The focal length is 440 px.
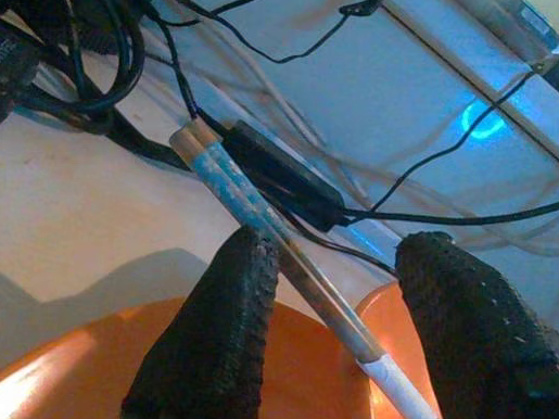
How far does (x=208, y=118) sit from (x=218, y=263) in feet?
1.161

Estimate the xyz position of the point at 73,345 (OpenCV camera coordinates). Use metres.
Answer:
(-0.059, 0.039, 0.126)

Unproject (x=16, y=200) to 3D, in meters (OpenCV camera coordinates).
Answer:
(-0.106, -0.004, 0.181)

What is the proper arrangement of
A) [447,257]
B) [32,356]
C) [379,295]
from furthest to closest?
[379,295], [32,356], [447,257]

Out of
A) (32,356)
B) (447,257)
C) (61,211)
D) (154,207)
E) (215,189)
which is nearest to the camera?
(447,257)

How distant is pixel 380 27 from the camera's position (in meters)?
0.409

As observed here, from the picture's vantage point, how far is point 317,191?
1.385 feet

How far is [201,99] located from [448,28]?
0.798 ft

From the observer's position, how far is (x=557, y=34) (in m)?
0.348

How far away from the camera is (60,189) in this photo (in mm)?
206

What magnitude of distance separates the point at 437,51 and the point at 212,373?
413 mm

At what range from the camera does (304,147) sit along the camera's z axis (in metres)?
0.452

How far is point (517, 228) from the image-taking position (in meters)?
0.431

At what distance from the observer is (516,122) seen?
0.405 metres

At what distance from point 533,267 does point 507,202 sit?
0.079m

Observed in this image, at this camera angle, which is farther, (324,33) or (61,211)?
(324,33)

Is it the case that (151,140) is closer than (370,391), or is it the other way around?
(370,391)

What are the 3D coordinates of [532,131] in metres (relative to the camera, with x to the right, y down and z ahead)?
(0.240, -0.073, 0.403)

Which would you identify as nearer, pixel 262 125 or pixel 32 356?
pixel 32 356

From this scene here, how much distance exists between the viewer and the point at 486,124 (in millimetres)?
415

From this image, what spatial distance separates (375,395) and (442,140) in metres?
0.338

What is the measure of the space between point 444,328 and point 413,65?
38.2cm

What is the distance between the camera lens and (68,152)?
0.777 ft
